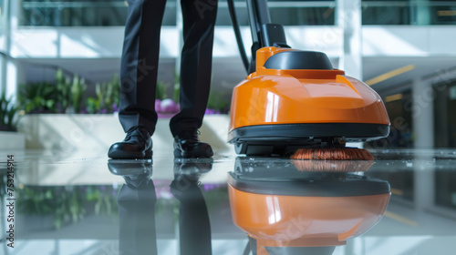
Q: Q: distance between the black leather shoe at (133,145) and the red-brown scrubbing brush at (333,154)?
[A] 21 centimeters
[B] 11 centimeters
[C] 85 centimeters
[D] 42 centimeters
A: [C]
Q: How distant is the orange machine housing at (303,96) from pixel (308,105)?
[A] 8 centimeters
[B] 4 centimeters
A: [B]
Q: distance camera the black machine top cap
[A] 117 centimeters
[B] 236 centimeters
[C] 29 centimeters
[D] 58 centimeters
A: [B]
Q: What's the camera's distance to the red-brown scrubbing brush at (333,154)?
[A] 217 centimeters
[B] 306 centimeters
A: [A]
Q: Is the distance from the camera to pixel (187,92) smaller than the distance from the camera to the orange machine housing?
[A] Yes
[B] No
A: [B]
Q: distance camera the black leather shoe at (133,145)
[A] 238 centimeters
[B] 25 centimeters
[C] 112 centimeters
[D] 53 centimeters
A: [A]
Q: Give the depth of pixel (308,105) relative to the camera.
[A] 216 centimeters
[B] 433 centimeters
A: [A]
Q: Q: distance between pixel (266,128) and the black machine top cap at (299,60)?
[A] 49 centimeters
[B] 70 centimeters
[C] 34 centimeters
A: [C]
